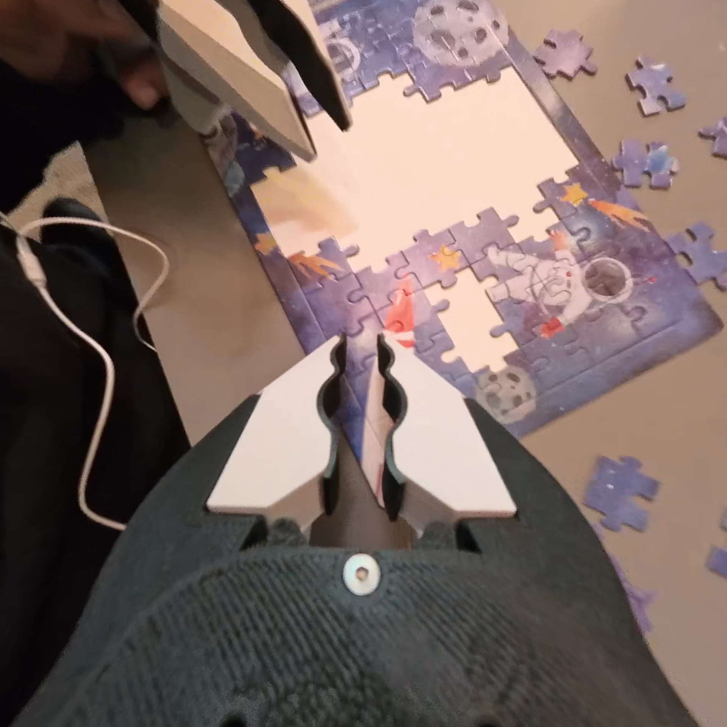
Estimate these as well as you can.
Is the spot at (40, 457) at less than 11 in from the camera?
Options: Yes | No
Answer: Yes
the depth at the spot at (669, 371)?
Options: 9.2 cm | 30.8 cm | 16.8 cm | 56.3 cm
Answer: 16.8 cm
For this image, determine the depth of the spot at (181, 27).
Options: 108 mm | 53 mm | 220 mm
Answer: 108 mm
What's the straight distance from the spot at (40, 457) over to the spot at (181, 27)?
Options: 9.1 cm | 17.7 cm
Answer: 17.7 cm
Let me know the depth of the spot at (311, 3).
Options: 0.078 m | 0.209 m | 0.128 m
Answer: 0.209 m
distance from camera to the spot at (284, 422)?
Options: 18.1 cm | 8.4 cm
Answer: 8.4 cm
